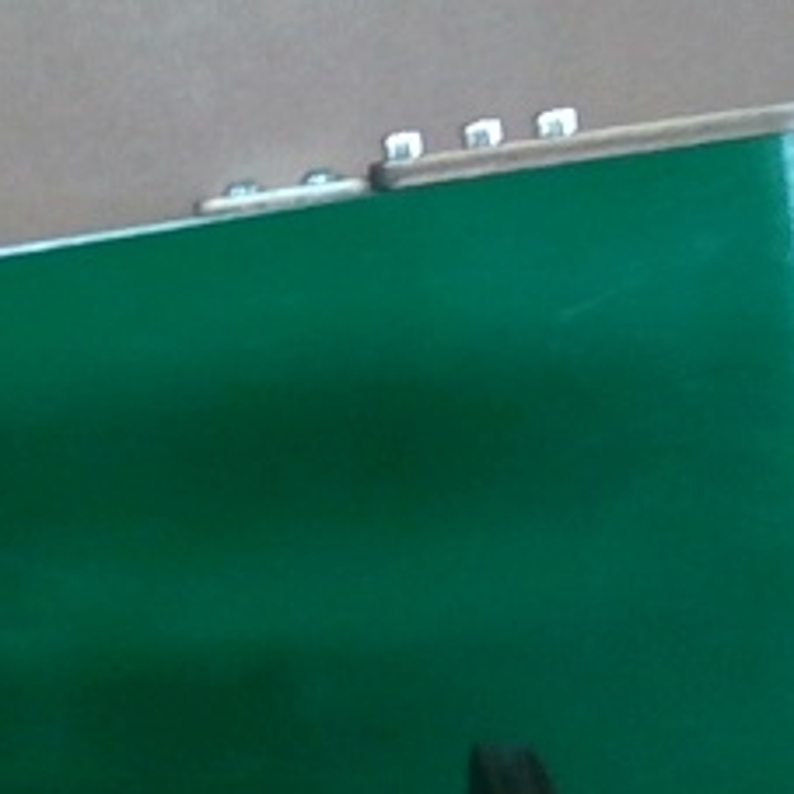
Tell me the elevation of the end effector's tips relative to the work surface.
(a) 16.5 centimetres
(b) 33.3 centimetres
a
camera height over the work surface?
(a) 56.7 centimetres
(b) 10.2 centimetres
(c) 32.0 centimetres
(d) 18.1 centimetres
c
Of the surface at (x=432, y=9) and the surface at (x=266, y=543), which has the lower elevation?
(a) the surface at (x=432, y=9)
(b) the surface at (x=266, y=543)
a
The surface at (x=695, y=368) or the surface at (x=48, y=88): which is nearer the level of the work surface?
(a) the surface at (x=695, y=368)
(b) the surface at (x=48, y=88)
b
